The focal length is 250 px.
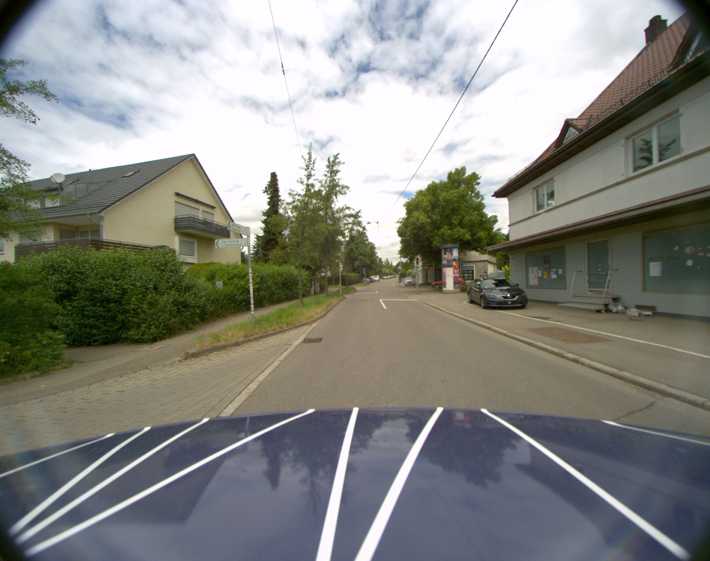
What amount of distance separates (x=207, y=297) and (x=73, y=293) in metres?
3.76

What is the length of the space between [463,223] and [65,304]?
1015 inches

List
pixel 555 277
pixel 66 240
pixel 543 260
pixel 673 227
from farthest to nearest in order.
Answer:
pixel 66 240 → pixel 543 260 → pixel 555 277 → pixel 673 227

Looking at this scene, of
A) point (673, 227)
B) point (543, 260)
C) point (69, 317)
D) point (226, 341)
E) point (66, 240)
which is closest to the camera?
point (226, 341)

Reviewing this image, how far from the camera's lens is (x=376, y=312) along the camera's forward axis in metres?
12.3

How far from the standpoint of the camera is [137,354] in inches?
276

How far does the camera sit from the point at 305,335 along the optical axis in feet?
25.3

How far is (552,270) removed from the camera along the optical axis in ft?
37.9

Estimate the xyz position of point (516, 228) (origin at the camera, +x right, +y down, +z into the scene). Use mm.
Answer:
(9128, -3092, 14187)

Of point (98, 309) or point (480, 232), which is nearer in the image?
point (98, 309)

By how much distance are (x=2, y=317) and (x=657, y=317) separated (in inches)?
655

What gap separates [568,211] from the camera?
10.6 meters

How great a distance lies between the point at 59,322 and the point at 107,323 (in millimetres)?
1504

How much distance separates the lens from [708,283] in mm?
6380

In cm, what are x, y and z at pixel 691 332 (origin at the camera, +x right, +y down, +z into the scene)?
(834, 123, 620)

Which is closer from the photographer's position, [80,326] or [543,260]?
[80,326]

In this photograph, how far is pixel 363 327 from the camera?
28.7ft

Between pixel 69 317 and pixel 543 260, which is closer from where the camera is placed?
pixel 69 317

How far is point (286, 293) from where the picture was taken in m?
18.4

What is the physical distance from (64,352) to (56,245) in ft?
52.6

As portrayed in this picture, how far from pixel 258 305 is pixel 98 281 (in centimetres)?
655

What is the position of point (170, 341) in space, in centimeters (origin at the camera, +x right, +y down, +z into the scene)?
(-593, 186, 796)

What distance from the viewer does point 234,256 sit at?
25460mm
